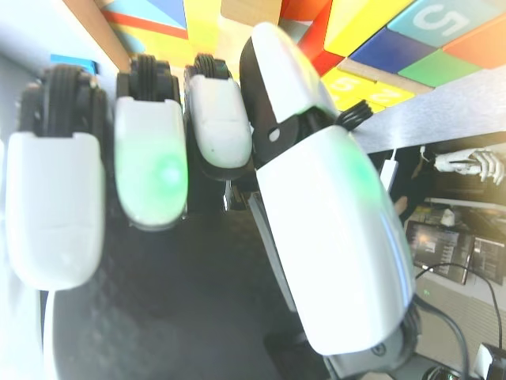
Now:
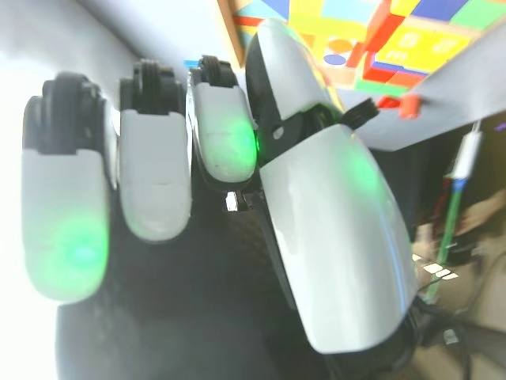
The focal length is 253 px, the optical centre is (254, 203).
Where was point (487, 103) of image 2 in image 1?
[406, 138]
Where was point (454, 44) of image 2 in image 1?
[395, 97]
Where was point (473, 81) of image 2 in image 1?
[399, 120]
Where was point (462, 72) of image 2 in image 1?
[390, 111]
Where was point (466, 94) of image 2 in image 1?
[389, 129]
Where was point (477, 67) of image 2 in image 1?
[405, 108]
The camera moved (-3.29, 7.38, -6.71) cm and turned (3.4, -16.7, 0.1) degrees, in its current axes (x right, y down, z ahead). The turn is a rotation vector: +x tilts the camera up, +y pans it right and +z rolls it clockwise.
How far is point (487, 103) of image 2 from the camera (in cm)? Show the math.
Same point in image 1: (406, 138)
Lens distortion: too large to triangulate
Depth by eye ≈ 35.1 cm
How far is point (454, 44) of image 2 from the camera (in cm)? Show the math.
Same point in image 1: (395, 97)
Lens distortion: too large to triangulate
Depth by eye ≈ 20.1 cm
